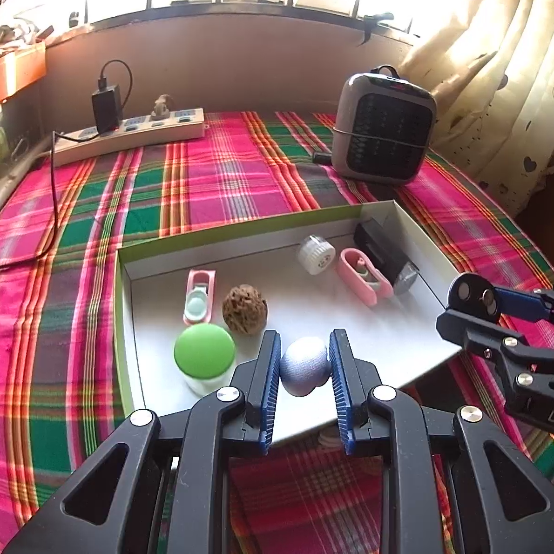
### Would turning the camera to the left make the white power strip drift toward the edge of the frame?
no

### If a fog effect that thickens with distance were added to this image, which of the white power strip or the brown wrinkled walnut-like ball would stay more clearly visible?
the brown wrinkled walnut-like ball

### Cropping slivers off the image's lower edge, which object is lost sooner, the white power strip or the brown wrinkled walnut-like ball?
the brown wrinkled walnut-like ball

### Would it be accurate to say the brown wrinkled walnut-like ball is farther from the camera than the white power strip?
no

